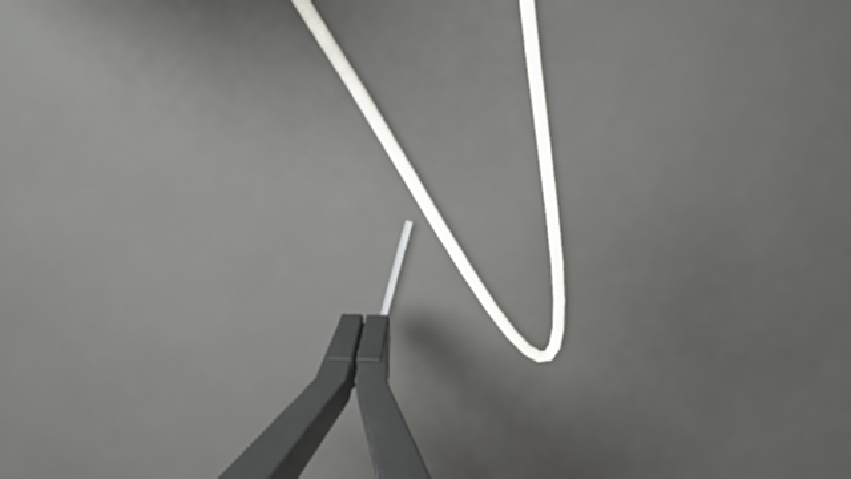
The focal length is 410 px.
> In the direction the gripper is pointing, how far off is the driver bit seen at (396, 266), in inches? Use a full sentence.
Along the gripper's pointing direction, the driver bit seen at (396, 266) lies ahead of the fingertips by 1.2 in.
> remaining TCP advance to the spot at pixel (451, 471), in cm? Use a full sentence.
Measured along the approach axis, the fingertips are short of the spot at pixel (451, 471) by 1.3 cm.
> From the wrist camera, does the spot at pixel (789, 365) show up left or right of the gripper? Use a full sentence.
With respect to the fingers, the spot at pixel (789, 365) is located on the right.
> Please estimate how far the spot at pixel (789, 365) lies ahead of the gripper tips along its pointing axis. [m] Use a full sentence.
Measured along the approach axis, the fingertips are short of the spot at pixel (789, 365) by 0.066 m.
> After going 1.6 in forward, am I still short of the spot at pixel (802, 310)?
yes
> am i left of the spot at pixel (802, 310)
yes
